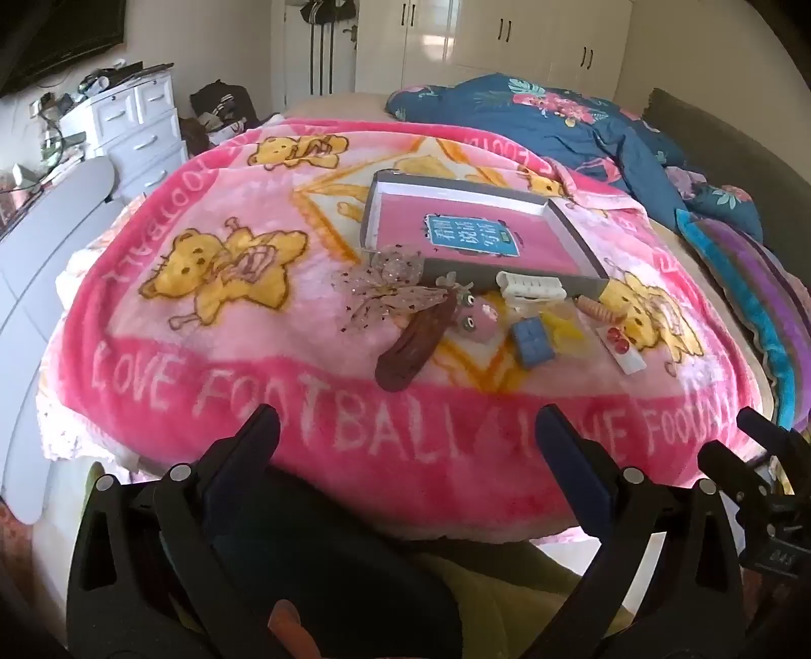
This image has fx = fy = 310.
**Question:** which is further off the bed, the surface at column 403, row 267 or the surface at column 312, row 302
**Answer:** The surface at column 403, row 267.

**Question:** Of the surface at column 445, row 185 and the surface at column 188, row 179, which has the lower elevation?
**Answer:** The surface at column 445, row 185.

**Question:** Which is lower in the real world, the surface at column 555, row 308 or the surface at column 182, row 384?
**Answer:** The surface at column 182, row 384.

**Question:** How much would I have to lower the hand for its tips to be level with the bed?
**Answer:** 99 mm.

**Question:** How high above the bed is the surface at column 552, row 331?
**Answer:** 21 mm.

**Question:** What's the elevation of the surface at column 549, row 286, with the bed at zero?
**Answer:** 31 mm.

